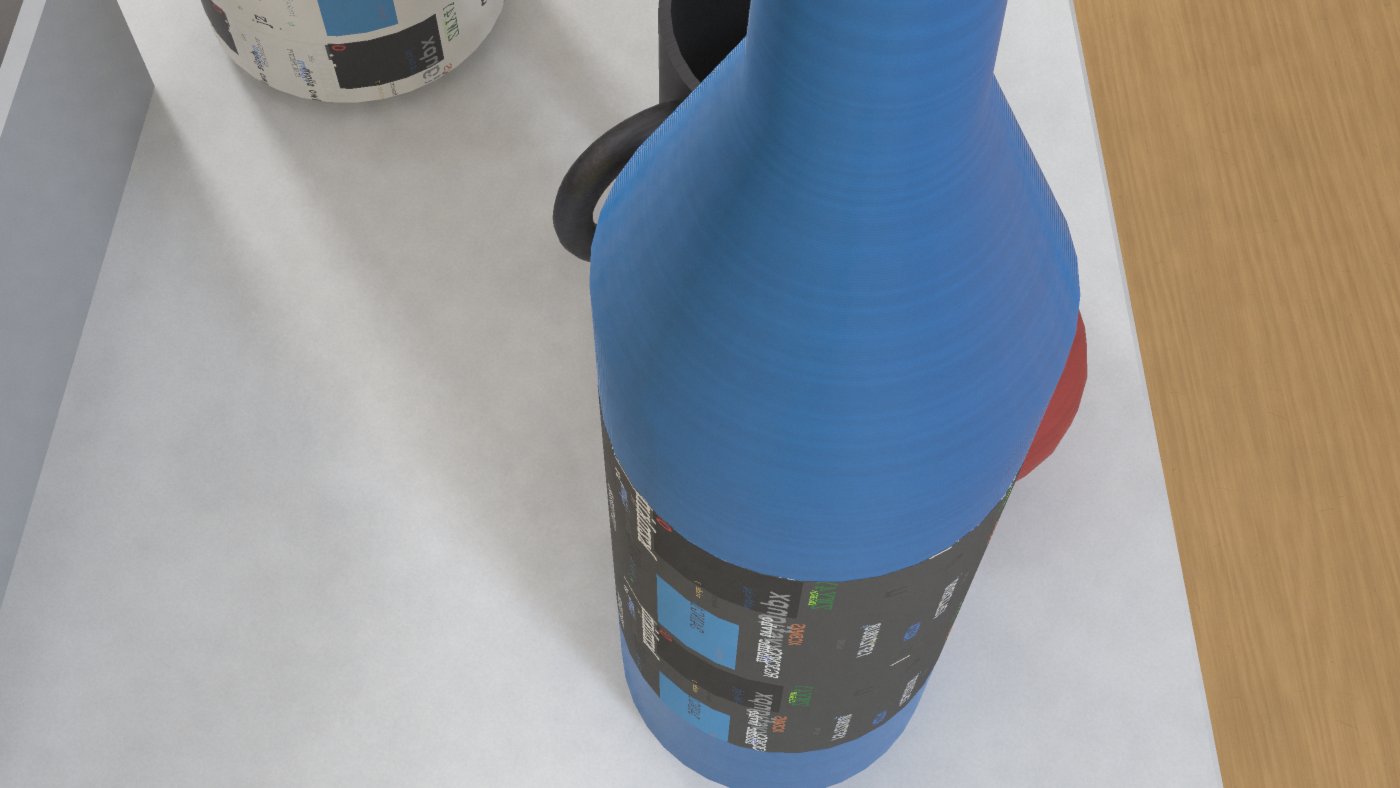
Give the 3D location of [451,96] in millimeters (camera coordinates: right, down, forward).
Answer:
(-71, -85, 517)

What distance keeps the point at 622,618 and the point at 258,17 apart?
198 millimetres

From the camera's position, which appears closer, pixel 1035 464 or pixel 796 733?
pixel 796 733

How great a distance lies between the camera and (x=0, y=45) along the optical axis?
0.498 m

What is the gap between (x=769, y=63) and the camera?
218 mm

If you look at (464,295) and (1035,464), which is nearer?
(1035,464)

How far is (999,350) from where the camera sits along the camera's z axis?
0.255m

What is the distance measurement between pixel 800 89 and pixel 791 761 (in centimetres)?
22.1

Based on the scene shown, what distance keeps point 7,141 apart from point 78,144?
0.140 feet

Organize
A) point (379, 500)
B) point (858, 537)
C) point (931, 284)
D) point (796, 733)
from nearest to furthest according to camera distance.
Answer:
point (931, 284) → point (858, 537) → point (796, 733) → point (379, 500)

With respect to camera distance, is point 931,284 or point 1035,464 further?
point 1035,464

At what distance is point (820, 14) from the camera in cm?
20.3

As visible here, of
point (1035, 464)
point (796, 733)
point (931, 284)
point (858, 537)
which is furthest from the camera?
point (1035, 464)

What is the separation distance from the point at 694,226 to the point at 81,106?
0.275m

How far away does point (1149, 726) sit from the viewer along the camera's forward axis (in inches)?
17.31

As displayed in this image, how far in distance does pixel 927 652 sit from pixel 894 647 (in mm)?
26

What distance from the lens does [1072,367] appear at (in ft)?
1.394

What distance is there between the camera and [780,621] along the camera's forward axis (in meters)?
0.316

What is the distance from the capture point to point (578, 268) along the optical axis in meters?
0.493

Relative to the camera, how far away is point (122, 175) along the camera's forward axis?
0.500m

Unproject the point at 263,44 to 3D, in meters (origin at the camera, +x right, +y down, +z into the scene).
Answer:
(-0.118, -0.095, 0.491)

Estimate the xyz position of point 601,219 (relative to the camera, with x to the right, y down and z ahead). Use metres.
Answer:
(-0.015, -0.027, 0.281)

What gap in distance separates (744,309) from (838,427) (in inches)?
0.89
